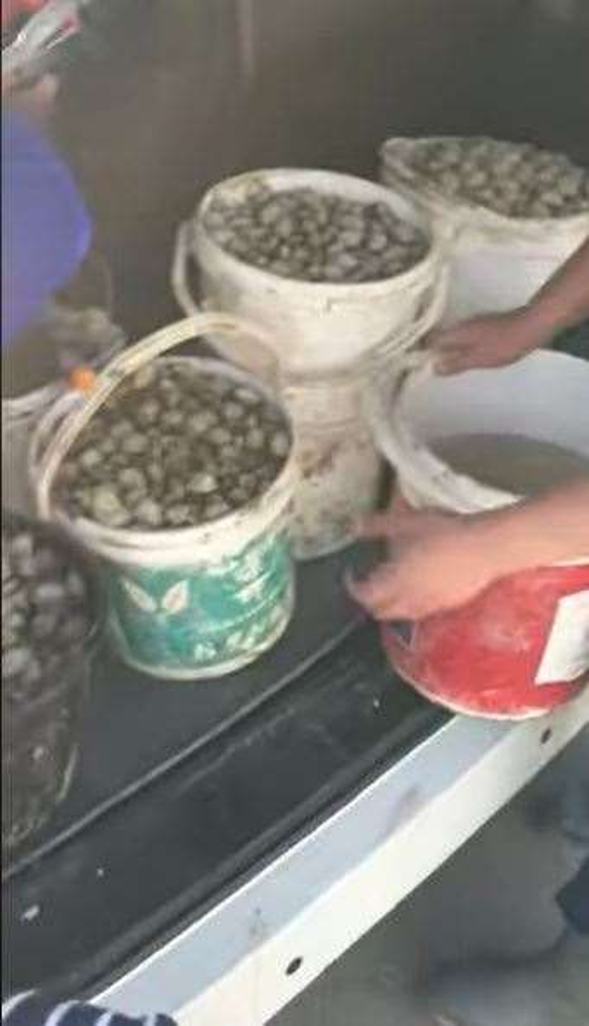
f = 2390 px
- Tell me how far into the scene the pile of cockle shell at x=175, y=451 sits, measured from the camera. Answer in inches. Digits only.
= 102.2
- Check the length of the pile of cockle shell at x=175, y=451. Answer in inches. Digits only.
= 10.2
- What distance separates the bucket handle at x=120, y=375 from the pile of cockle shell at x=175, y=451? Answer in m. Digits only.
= 0.189
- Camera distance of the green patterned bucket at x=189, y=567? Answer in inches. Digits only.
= 104.2
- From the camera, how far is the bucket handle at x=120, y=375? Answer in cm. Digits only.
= 242.9
